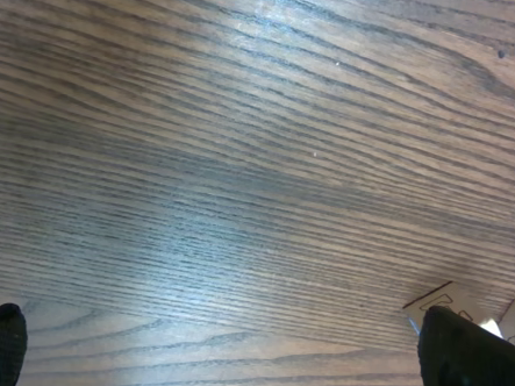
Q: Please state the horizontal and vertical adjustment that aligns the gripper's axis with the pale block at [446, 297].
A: right by 12.1 centimetres, down by 6.4 centimetres
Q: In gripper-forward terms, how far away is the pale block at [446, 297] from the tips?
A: 8.2 centimetres
